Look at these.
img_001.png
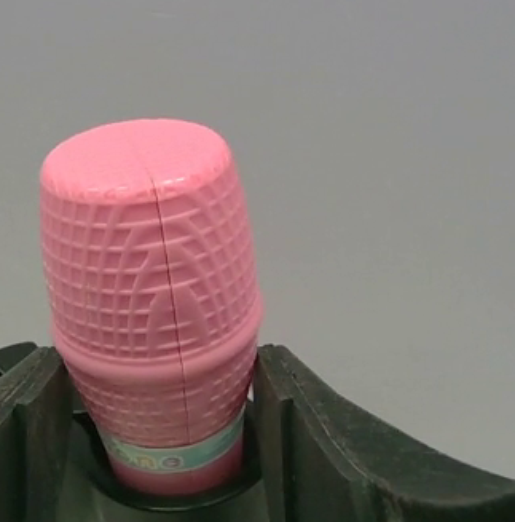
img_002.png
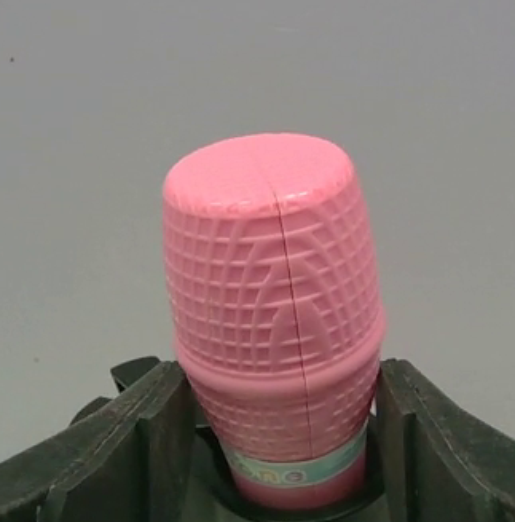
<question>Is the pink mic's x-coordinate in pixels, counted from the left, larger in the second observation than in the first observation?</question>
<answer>yes</answer>
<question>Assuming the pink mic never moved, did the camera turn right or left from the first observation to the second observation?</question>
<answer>left</answer>
